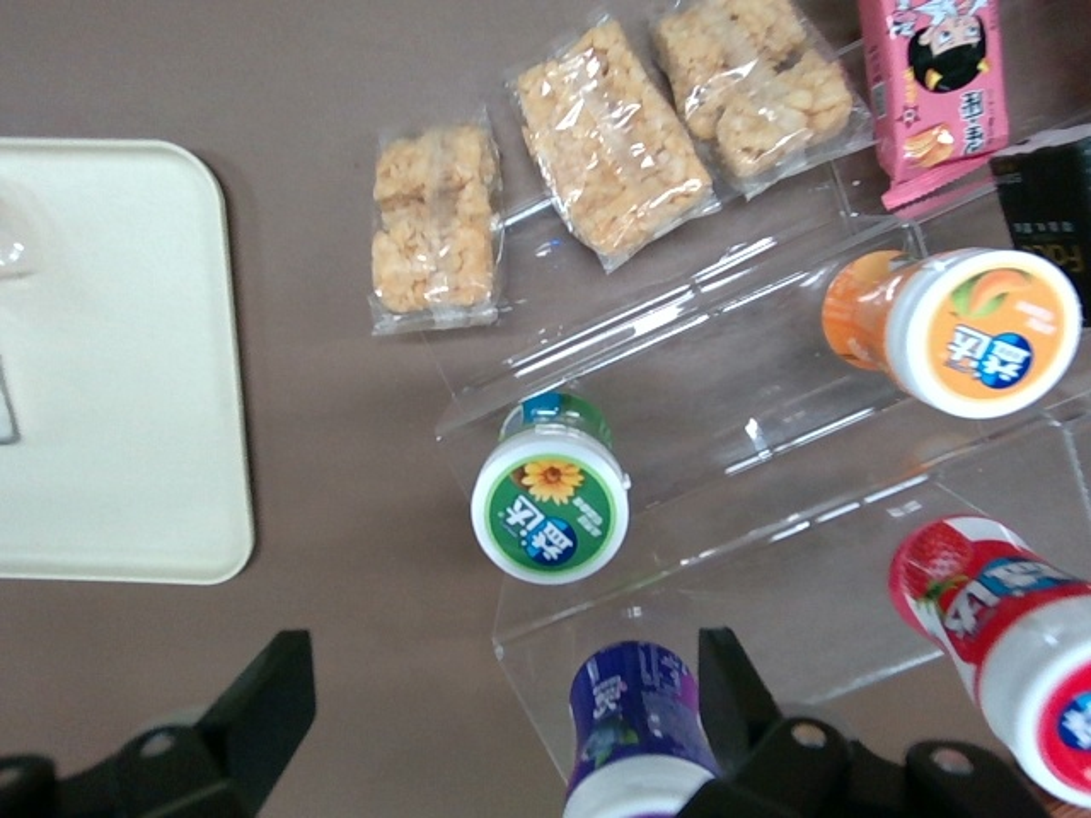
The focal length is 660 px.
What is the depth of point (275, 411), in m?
0.398
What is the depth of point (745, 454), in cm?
38.5
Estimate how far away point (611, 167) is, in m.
0.322
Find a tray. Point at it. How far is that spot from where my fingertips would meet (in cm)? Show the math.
Where the fingertips would meet: pixel (511, 635), depth ≈ 15.5 cm
Tray: pixel (123, 476), depth ≈ 40.9 cm
Forward = object depth − fingertip depth = 40.9 − 15.5 = 25.4 cm
Right of the fingertips ≈ -26.0 cm
Down from the fingertips ≈ -1.2 cm
Total distance = √(forward² + right² + down²) = √(25.4² + (-26.0)² + (-1.2)²) = 36.4 cm
